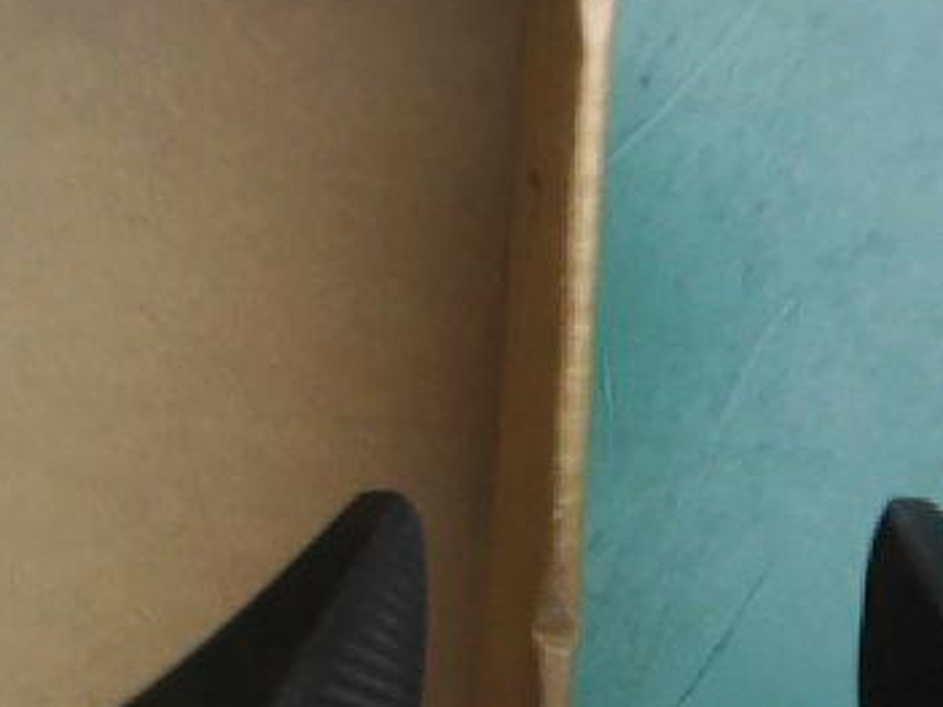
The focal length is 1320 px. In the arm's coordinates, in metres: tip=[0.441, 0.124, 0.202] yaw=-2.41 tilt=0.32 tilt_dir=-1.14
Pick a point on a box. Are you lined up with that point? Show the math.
Box: at (194, 41)
Going straight down, the gripper lands at: (575, 386)
Offset right in the picture ~ -0.064 m
Offset up in the picture ~ 0.057 m
Picture right, in the arm's axes = (cos(yaw), sin(yaw)) = (cos(-2.41), sin(-2.41)) = (-0.744, -0.668)
Picture up, in the arm's axes = (-sin(yaw), cos(yaw)) = (0.668, -0.744)
Move = offset right * picture right + offset up * picture up = -0.064 * (-0.744, -0.668) + 0.057 * (0.668, -0.744) = (0.086, 0.000) m
New position = tip + move = (0.441, 0.124) + (0.086, 0.000) = (0.527, 0.124) m
Length of the move = sqrt(0.086**2 + 0.000**2) = 0.086 m
Lined up (within 0.02 m)? 0.086 >= 0.02, so no
